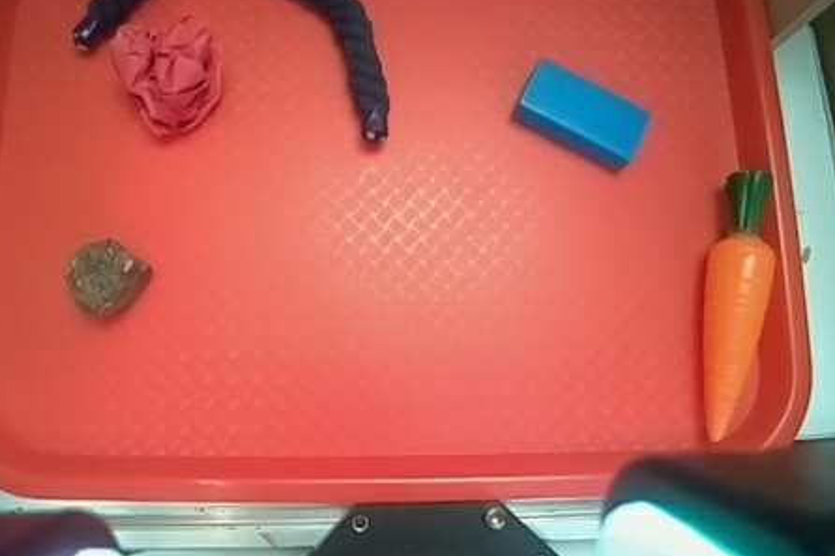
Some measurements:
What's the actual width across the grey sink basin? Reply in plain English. There isn't a grey sink basin in this view.
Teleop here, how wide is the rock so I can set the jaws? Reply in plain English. From the image, the width of the rock is estimated at 33 mm.
